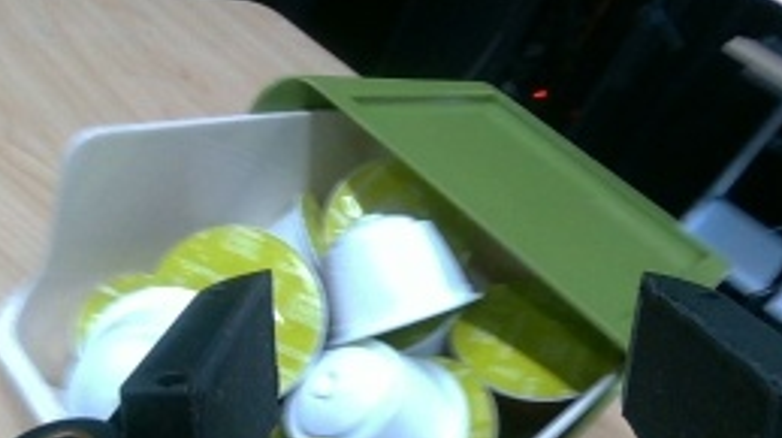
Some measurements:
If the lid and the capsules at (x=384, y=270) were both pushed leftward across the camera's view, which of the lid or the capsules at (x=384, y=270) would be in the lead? the capsules
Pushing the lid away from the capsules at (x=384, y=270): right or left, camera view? right
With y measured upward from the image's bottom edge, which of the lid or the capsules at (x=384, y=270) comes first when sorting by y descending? the lid
